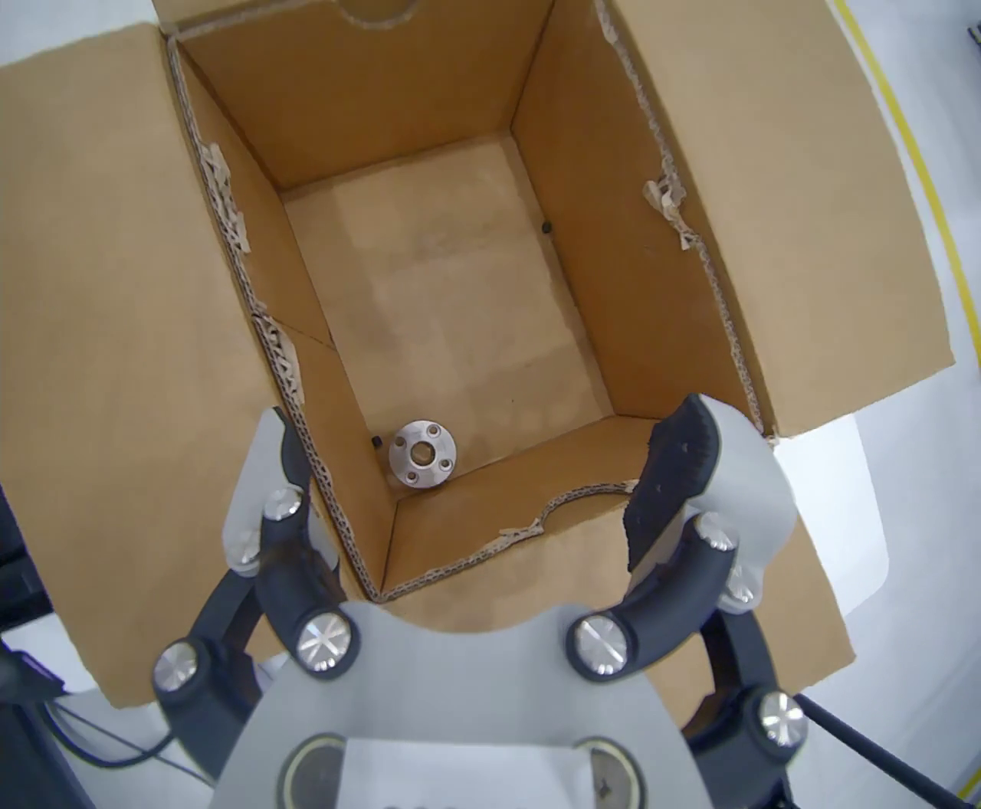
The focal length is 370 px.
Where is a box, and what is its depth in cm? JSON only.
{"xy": [523, 226], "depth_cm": 33.8}
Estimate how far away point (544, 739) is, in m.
0.048
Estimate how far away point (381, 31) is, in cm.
20.1
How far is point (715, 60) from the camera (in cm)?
17.9
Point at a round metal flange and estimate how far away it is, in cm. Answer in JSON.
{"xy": [424, 447], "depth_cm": 31.4}
